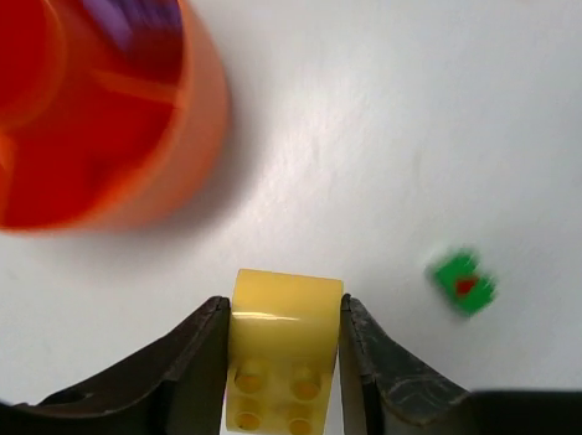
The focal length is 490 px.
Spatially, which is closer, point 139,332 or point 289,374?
point 289,374

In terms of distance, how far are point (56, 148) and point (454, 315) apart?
23.4cm

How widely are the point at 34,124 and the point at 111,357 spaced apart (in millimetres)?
168

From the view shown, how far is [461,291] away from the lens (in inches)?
10.09

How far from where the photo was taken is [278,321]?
13.4cm

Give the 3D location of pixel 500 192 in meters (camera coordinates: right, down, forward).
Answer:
(0.124, -0.015, 0.286)

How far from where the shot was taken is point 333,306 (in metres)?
0.136

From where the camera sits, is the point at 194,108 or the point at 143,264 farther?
the point at 143,264

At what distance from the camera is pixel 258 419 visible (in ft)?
0.480

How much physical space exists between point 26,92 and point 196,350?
0.652 ft

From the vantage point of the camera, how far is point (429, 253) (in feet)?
0.949

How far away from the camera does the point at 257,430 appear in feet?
0.486

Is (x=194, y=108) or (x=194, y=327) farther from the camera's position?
(x=194, y=108)

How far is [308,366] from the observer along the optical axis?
13.9 centimetres

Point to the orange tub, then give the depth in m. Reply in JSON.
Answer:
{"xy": [197, 112], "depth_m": 0.225}

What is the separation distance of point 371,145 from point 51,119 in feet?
0.567

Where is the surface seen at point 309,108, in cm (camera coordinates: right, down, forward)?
(1.1, -6.6, 30.0)

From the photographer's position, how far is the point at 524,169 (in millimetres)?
285
